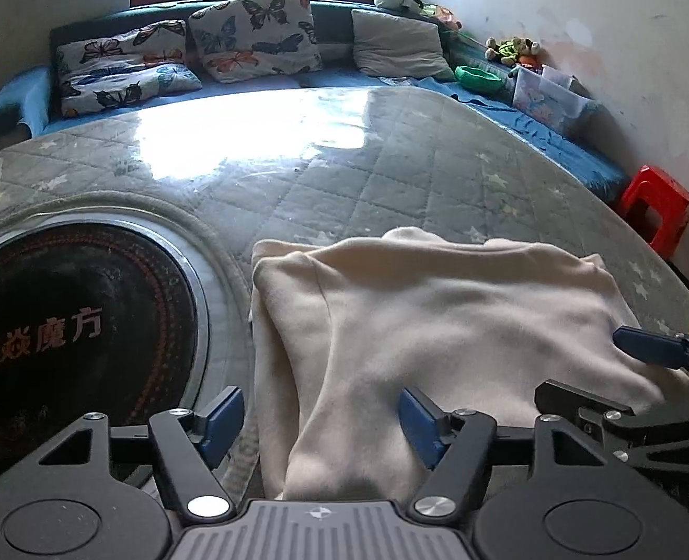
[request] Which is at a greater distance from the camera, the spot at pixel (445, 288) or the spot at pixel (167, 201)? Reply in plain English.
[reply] The spot at pixel (167, 201) sits farther back.
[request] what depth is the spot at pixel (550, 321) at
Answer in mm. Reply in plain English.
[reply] Close to 215mm.
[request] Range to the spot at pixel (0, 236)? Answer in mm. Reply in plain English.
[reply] Close to 221mm.
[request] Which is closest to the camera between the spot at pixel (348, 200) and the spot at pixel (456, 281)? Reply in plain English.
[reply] The spot at pixel (456, 281) is the nearer one.
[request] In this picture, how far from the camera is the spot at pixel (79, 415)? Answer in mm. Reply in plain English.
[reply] 148mm, roughly.
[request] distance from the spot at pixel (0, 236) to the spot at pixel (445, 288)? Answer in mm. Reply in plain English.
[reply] It comes to 344mm.
